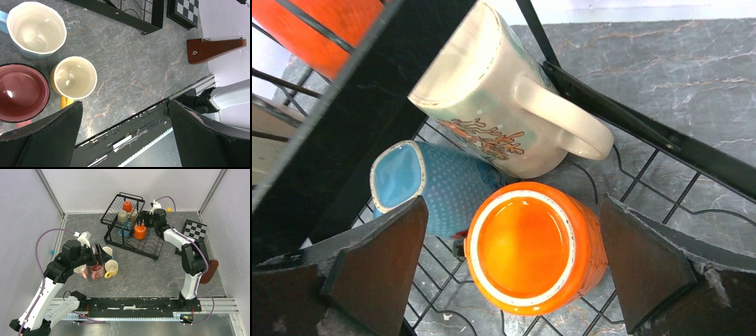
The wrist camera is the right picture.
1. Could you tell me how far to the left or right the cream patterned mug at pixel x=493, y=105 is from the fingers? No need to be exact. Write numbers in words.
one centimetre left
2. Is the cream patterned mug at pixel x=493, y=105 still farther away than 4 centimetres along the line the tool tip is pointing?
yes
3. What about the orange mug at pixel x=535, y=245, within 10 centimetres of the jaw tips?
yes
